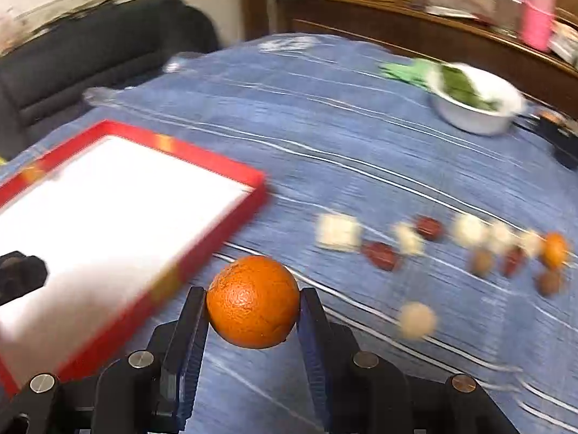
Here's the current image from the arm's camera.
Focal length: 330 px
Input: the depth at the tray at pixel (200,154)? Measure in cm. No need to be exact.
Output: Around 32 cm.
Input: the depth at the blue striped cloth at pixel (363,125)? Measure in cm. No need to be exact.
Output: Around 37 cm.
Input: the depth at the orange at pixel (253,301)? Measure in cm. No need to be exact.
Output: Around 10 cm.
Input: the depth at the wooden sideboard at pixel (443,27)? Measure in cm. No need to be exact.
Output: Around 61 cm.
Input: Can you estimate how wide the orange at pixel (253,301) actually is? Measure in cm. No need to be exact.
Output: Probably around 3 cm.
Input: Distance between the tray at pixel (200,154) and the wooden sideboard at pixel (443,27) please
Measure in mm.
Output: Roughly 719 mm.
